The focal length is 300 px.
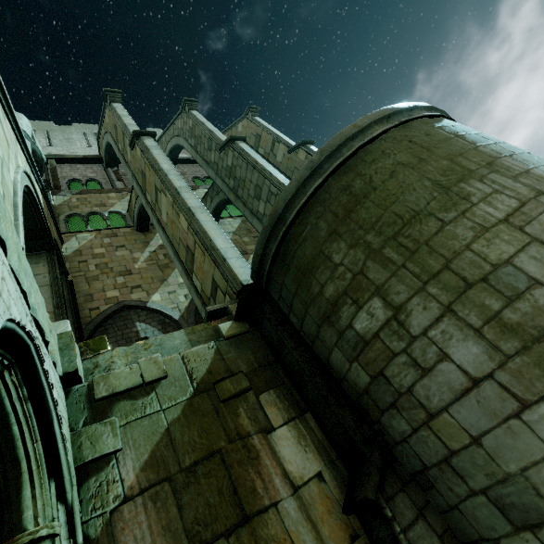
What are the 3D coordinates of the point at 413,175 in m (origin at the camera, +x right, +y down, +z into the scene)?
(2.04, -1.39, 4.36)

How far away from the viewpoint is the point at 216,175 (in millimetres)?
16163

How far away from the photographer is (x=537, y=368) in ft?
9.71

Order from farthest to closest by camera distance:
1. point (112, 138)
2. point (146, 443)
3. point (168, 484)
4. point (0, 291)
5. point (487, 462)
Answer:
point (112, 138), point (146, 443), point (168, 484), point (487, 462), point (0, 291)

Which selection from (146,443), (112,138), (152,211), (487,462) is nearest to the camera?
(487,462)

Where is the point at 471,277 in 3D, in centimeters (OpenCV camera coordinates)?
(231, 7, 348)

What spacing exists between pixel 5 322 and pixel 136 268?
1241cm

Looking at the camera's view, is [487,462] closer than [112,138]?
Yes

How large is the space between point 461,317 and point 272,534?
3.59 metres

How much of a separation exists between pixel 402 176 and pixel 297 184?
5.44ft

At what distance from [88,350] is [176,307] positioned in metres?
7.86

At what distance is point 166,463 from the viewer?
4.00 metres

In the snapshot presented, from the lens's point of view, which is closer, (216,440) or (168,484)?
(168,484)

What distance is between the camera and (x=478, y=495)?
3203mm

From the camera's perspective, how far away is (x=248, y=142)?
2102cm

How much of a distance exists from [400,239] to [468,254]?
0.80 m

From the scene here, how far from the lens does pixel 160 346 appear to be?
5555 millimetres

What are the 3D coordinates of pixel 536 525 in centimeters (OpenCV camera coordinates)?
(254, 243, 282)

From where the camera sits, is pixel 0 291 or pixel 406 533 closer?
pixel 0 291

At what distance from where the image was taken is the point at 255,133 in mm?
20179

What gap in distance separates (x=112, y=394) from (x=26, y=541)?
1.88m

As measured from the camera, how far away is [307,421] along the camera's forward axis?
4.94m

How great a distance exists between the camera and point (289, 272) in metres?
5.39
